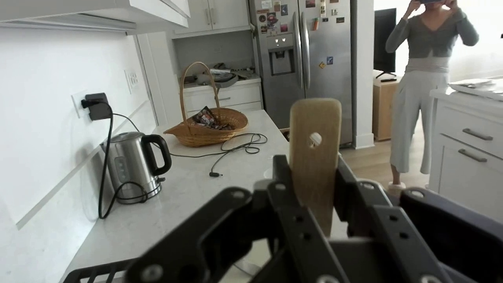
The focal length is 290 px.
Turn this picture upside down. Is the kettle then on the left or right of the steel refrigerator? -> right
If you crop this photo a little at a time from the bottom edge, which of the handle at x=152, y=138 or the steel refrigerator gets cut off first? -> the handle
If you trim the photo inward from its right edge, which gets cut off first, the handle or the steel refrigerator? -> the steel refrigerator
